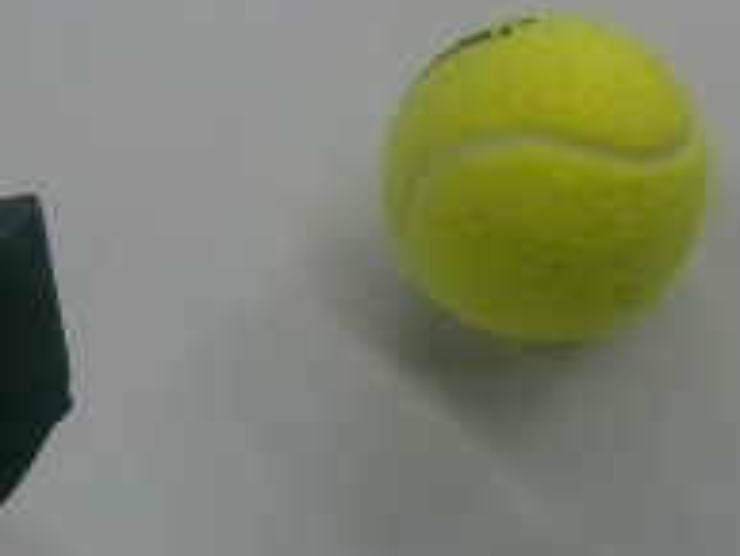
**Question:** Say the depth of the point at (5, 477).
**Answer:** 7.9 centimeters

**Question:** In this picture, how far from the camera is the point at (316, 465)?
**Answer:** 17.9 centimeters

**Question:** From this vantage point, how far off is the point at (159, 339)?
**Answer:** 19.4 centimeters

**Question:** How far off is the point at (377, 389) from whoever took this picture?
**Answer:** 18.6 centimeters

